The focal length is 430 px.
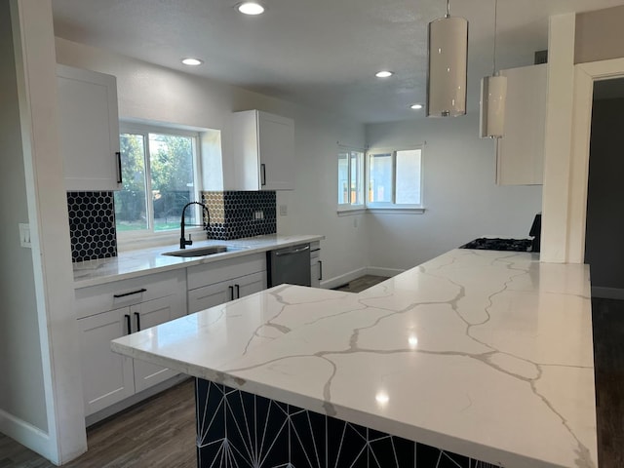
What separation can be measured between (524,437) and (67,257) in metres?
2.13

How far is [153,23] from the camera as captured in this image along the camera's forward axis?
2459 mm

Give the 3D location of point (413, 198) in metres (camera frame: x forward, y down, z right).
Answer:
(6.31, -0.53, 1.51)

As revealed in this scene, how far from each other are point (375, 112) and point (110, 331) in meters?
4.23

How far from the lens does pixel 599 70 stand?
239 centimetres

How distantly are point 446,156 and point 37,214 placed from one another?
16.8 feet

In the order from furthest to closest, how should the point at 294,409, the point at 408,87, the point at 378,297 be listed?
1. the point at 408,87
2. the point at 378,297
3. the point at 294,409

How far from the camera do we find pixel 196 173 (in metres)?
3.96

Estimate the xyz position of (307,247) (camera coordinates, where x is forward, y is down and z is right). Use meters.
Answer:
(4.10, 0.13, -0.04)

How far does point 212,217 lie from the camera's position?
4008 mm

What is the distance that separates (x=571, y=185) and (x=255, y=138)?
2549 millimetres

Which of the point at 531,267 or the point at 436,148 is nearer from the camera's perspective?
the point at 531,267

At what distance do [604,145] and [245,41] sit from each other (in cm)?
452

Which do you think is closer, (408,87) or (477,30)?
(477,30)

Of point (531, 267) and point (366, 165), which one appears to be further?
point (366, 165)

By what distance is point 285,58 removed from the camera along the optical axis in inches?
124

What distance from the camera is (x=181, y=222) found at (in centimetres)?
348

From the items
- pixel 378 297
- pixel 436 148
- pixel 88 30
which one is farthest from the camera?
pixel 436 148

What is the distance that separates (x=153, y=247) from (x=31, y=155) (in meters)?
1.58

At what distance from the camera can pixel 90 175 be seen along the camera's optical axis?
8.59 feet

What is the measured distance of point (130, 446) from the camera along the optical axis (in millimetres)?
2275

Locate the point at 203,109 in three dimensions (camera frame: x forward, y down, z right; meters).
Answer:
(3.71, -1.08, -0.95)

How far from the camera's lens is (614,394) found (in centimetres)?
281
